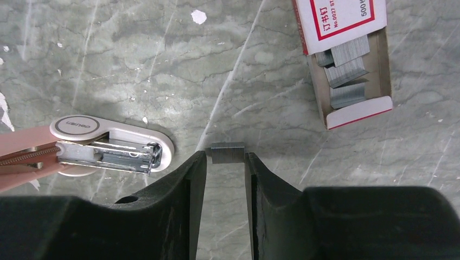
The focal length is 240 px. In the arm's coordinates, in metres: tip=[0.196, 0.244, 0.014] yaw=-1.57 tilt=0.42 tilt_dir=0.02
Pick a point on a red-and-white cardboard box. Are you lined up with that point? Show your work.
Red-and-white cardboard box: at (334, 21)
Going straight down, the gripper lands at: (225, 152)
Gap right in the image ≈ 0.053 m
Gap up in the image ≈ 0.079 m
Image right, in the arm's axes = (cos(yaw), sin(yaw)) = (cos(-1.57), sin(-1.57)) = (0.001, -1.000)
Image up, in the arm's axes = (-sin(yaw), cos(yaw)) = (1.000, 0.001)
Move = gap right × image right + gap up × image up = 0.053 × (0.001, -1.000) + 0.079 × (1.000, 0.001) = (0.079, -0.053) m
Target = tip + move = (0.196, 0.244) + (0.079, -0.053) = (0.275, 0.191) m
Length of the move = √(0.079² + (-0.053)²) = 0.095 m
Lined up (within 0.02 m)? 0.095 ≥ 0.02, so no
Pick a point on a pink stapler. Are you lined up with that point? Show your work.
Pink stapler: at (87, 143)
Going straight down, the gripper lands at: (225, 152)
Gap right in the image ≈ -0.074 m
Gap up in the image ≈ 0.019 m
Image right, in the arm's axes = (cos(yaw), sin(yaw)) = (cos(-1.57), sin(-1.57)) = (0.001, -1.000)
Image up, in the arm's axes = (-sin(yaw), cos(yaw)) = (1.000, 0.001)
Move = gap right × image right + gap up × image up = -0.074 × (0.001, -1.000) + 0.019 × (1.000, 0.001) = (0.019, 0.074) m
Target = tip + move = (0.196, 0.244) + (0.019, 0.074) = (0.215, 0.318) m
Length of the move = √(0.019² + 0.074²) = 0.076 m
Lined up (within 0.02 m)? 0.076 ≥ 0.02, so no
